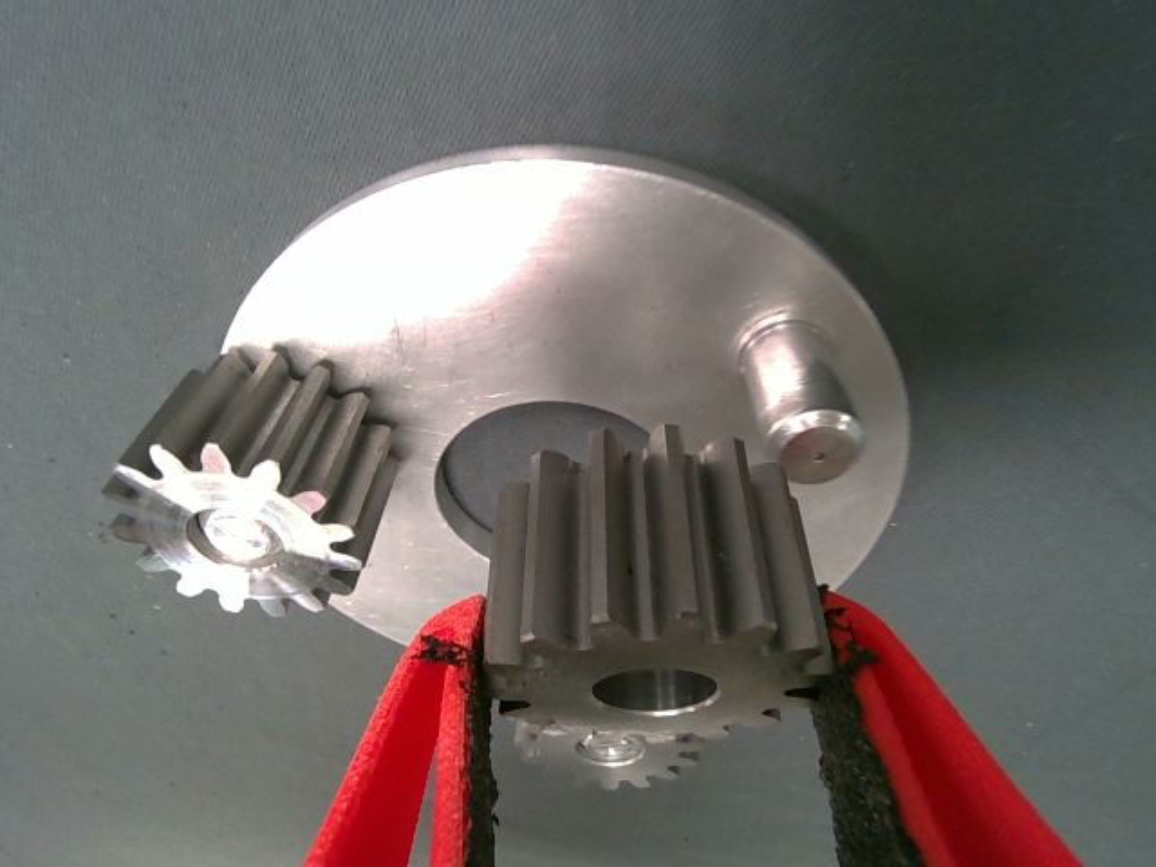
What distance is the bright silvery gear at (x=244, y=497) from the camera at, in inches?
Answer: 4.2 inches
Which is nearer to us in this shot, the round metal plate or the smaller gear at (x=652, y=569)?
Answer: The smaller gear
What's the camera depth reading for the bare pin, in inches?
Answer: 4.0 inches
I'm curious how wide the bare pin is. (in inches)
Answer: 0.5 inches
